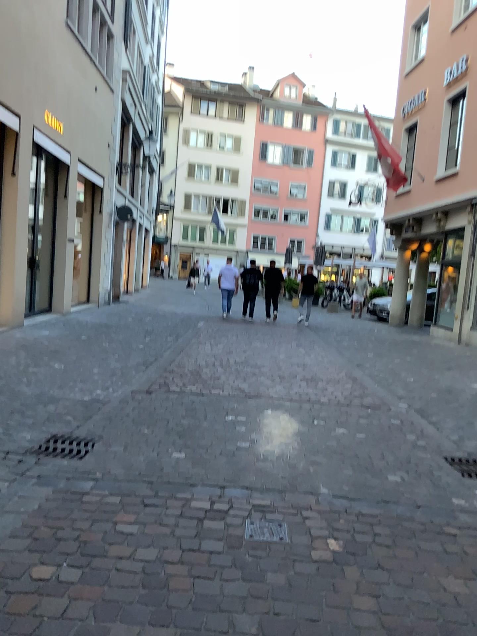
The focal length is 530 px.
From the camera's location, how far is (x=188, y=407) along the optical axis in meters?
4.86

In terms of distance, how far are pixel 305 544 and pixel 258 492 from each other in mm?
628

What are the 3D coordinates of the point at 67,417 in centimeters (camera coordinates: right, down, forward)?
(-144, 90, 446)

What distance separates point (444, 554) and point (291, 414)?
2.32 meters

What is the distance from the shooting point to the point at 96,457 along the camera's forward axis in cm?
361

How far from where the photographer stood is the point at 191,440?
4.03 metres

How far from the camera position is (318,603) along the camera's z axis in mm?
2047

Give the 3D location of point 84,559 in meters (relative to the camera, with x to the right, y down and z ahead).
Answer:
(-0.66, 1.07, 2.28)

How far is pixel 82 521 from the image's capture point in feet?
8.64

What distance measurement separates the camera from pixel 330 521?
110 inches

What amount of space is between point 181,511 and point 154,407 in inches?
82.2

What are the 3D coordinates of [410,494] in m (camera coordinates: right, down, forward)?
(1.08, 1.15, 3.31)

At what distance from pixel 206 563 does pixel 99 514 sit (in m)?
0.73

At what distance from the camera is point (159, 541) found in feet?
8.09

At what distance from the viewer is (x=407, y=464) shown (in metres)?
3.87

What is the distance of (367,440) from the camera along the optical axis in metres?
4.33
